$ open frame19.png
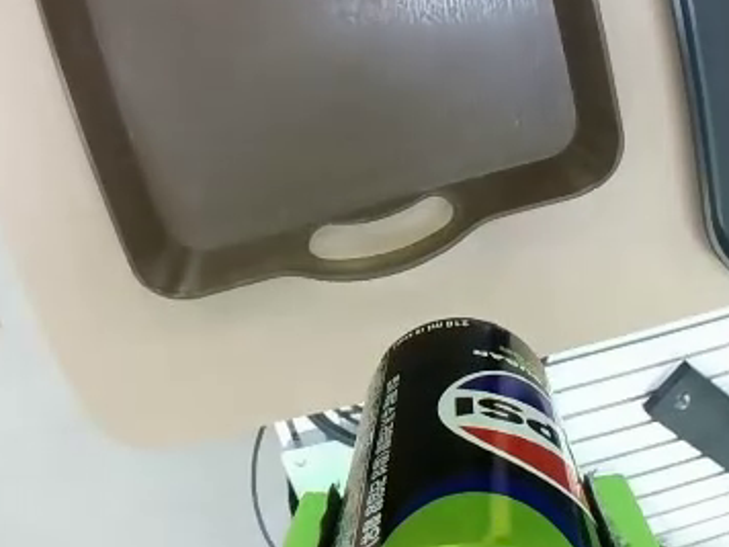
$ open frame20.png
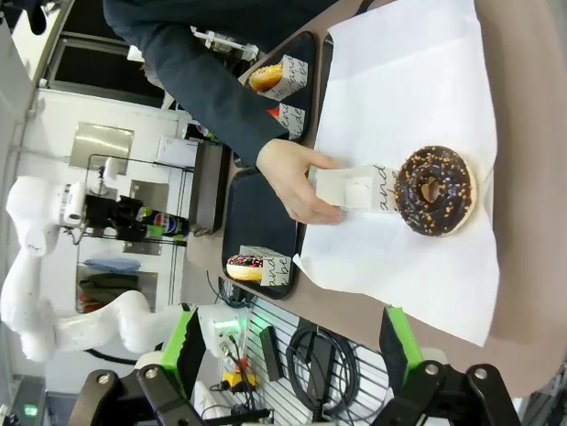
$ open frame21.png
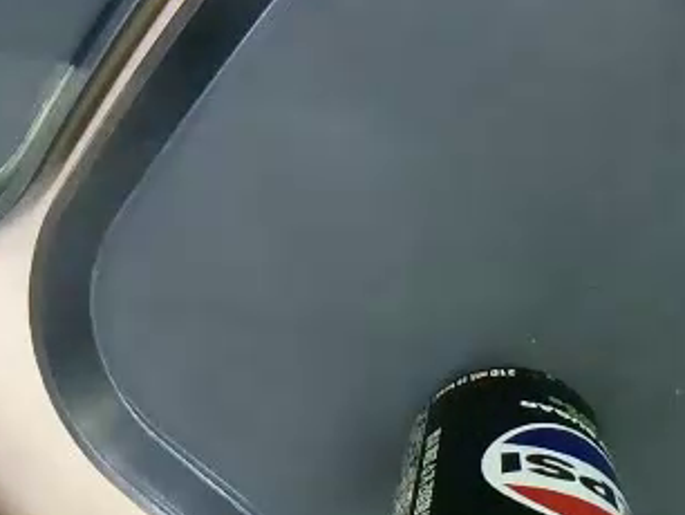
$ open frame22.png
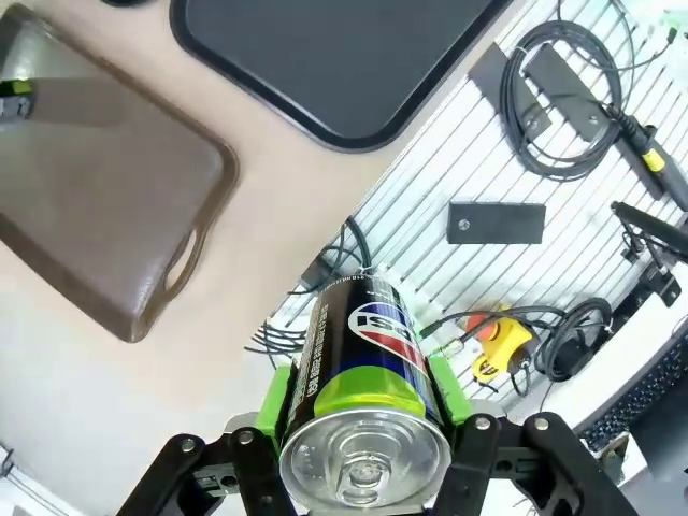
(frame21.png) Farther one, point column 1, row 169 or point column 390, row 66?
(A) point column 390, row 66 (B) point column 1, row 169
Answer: B
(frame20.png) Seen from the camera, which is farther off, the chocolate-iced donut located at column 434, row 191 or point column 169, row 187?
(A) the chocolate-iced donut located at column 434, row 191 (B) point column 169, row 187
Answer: B
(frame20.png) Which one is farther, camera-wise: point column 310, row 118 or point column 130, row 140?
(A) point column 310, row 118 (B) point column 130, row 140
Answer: B
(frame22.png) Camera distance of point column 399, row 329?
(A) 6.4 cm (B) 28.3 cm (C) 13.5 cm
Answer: C
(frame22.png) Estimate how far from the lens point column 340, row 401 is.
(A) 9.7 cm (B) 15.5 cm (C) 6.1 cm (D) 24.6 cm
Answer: A
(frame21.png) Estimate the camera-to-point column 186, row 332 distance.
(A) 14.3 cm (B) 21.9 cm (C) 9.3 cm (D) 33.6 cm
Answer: B
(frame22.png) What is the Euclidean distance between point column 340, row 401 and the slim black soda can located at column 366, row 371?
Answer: 1.3 cm
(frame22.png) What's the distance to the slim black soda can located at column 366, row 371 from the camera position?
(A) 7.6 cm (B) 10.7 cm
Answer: B
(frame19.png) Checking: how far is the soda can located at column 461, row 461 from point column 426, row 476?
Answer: 0.6 cm
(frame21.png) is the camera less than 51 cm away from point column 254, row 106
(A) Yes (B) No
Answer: A
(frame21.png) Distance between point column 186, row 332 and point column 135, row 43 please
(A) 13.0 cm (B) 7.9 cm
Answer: B
